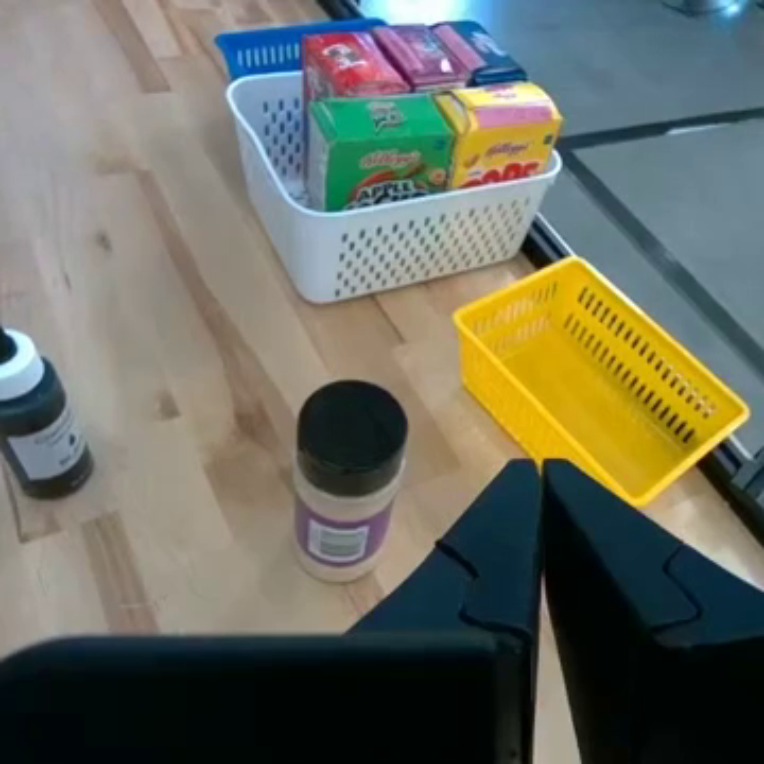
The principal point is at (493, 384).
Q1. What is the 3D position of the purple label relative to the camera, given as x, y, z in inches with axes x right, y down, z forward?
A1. -2.7, 2.9, 12.5

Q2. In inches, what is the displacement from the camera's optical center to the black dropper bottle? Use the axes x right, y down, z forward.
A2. -7.6, 0.1, 11.0

